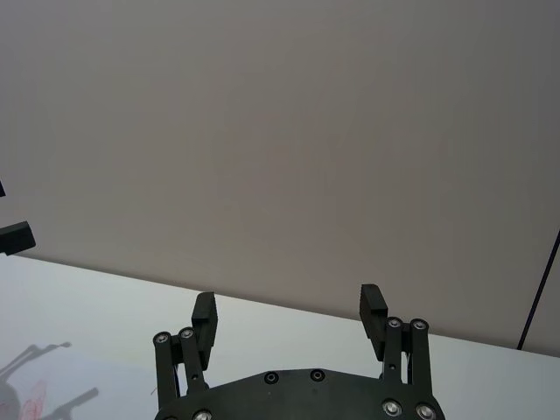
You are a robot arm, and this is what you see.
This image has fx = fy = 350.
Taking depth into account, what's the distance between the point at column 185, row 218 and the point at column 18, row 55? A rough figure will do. The straight-line distance between the point at column 185, row 218 and the point at column 18, row 55 is 279 mm.
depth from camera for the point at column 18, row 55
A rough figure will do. The point at column 18, row 55 appears at a camera distance of 414 mm.
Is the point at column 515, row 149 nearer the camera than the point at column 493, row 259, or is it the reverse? The point at column 515, row 149 and the point at column 493, row 259 differ in depth, and the closer of them is the point at column 515, row 149.
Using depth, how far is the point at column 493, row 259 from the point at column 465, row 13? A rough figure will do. The real-world distance between the point at column 493, row 259 and the point at column 465, row 13 is approximately 240 mm.
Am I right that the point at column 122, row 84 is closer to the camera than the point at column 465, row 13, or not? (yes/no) no
